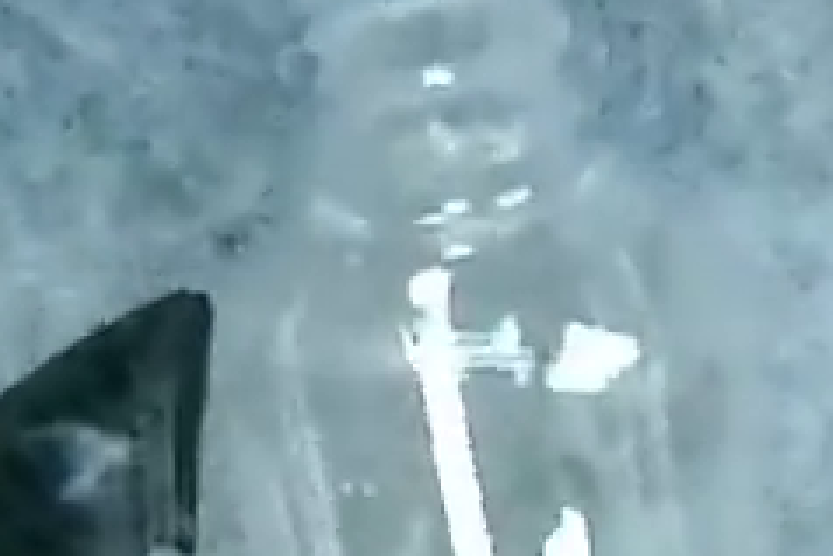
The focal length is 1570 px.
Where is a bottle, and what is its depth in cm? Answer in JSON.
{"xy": [505, 526], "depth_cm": 15.2}
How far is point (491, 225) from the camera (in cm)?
14.4
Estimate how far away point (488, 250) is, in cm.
14.5
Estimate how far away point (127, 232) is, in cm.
14.3
